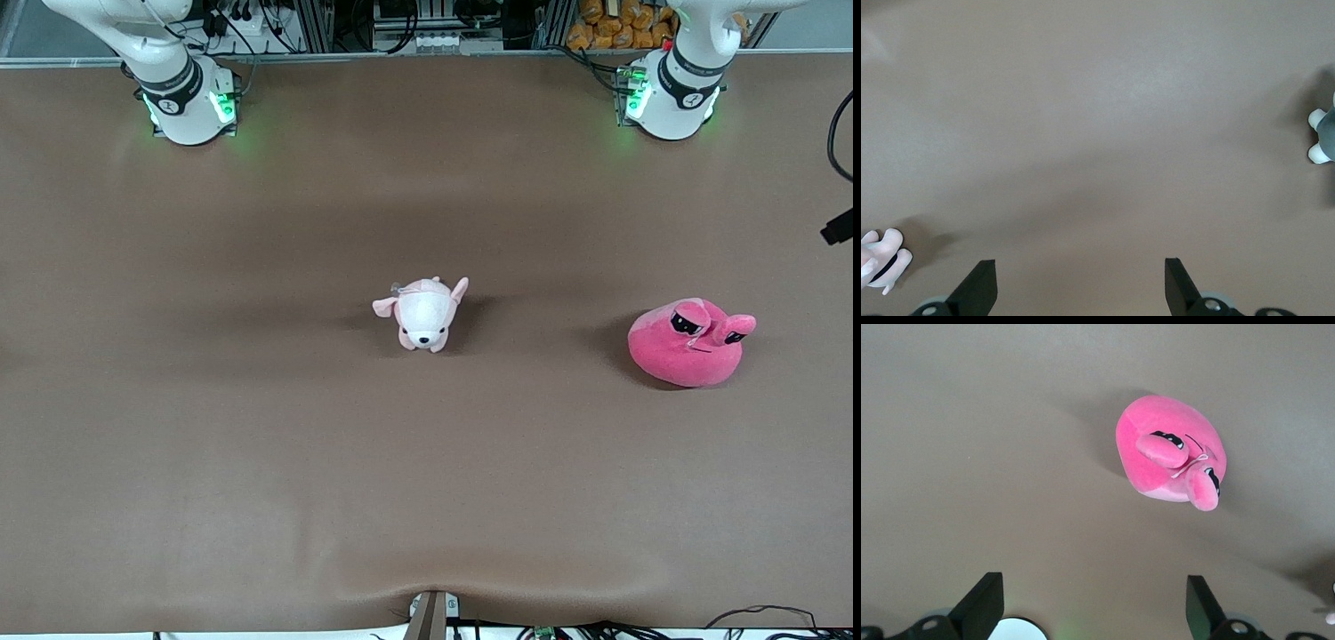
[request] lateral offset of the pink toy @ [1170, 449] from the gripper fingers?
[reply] Right 2.8 inches
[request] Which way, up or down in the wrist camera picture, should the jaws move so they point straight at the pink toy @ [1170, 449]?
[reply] Up
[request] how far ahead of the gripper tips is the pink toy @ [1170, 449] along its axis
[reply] Roughly 7.4 inches
